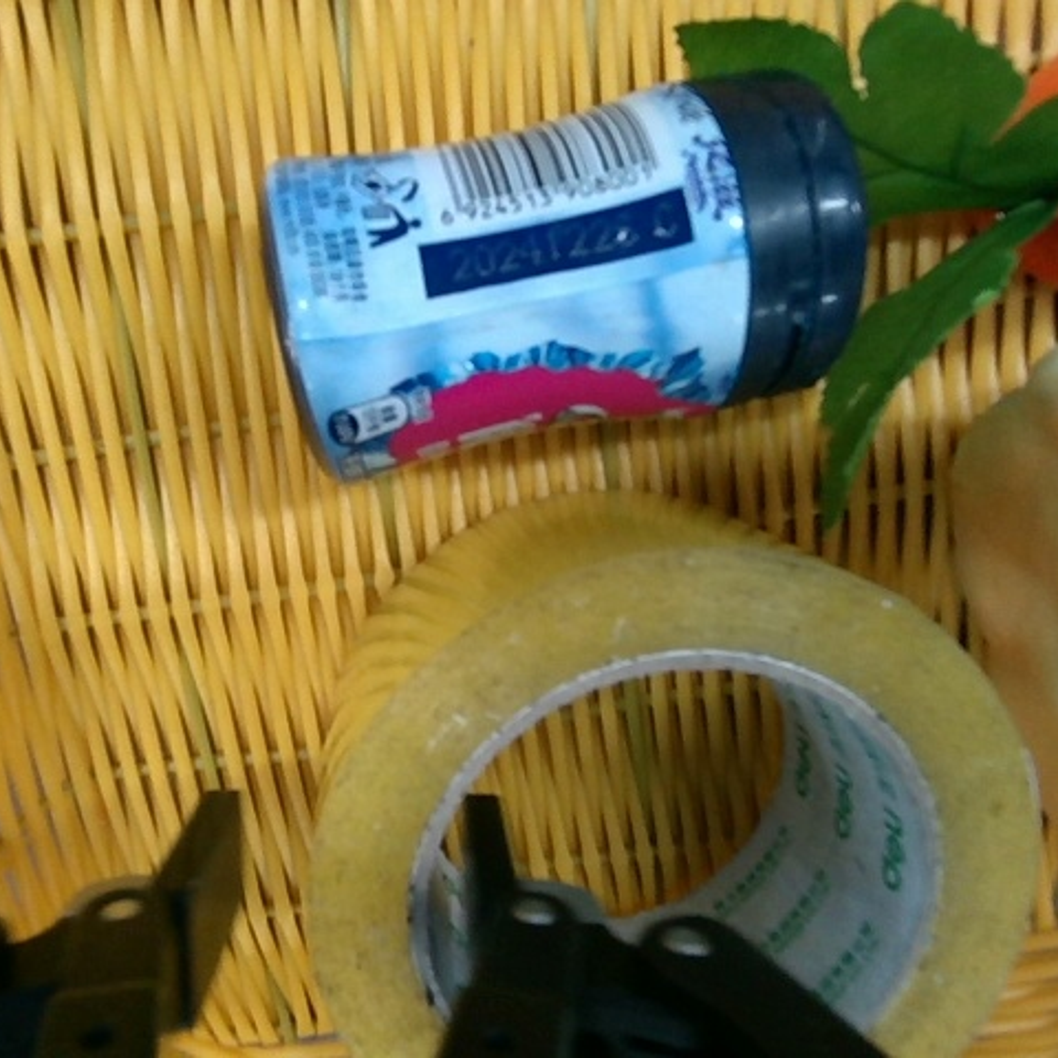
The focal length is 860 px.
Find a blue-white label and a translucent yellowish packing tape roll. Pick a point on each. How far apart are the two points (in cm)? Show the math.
Blue-white label: at (563, 265), depth ≈ 11.2 cm
Translucent yellowish packing tape roll: at (695, 640), depth ≈ 11.8 cm
Gap across the image ≈ 5.4 cm
Depth gap = 11.8 - 11.2 = 0.6 cm
Total distance = √(gap across the image² + depth gap²) = √(5.4² + 0.6²) = 5.4 cm
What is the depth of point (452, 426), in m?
0.123
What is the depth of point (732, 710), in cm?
17.5
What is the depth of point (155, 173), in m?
0.151
